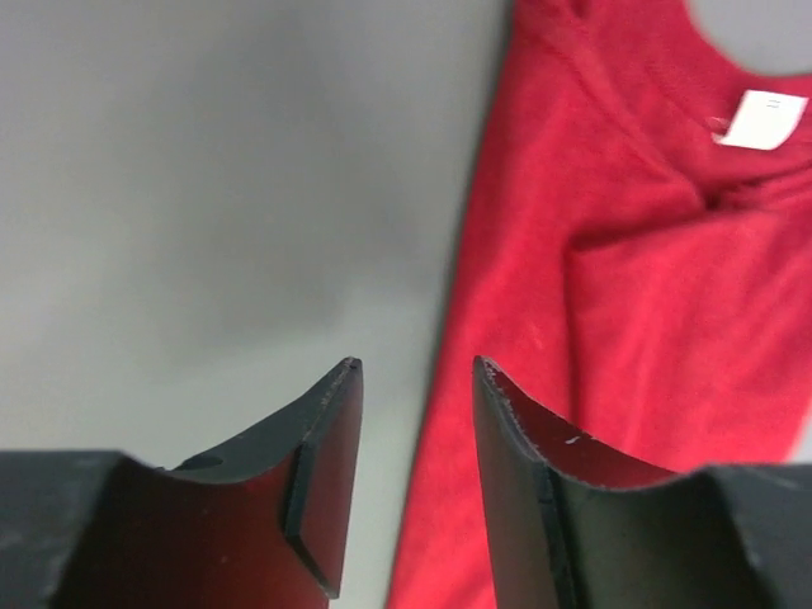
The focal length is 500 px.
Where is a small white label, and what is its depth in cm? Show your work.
Pixel: (761, 121)
Edges: (756, 149), (765, 91)
Size in pixels = sqrt((765 - 756)^2 + (149 - 91)^2) = 59 px
Actual size: about 2.2 cm
Distance from the camera = focal length * actual size / size in pixels = 500 * 2.2 / 59 = 18.6 cm
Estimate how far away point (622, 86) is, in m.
0.171
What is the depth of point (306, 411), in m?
0.100
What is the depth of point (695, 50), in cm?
17.8
